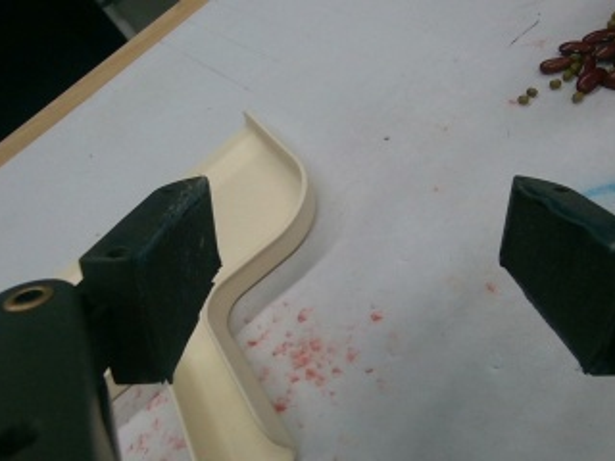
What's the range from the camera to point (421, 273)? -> 167 millimetres.
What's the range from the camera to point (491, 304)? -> 150 millimetres.
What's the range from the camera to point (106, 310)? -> 75 millimetres.
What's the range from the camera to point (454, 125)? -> 201 millimetres.
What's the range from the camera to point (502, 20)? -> 227 millimetres.
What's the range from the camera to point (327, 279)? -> 183 millimetres.
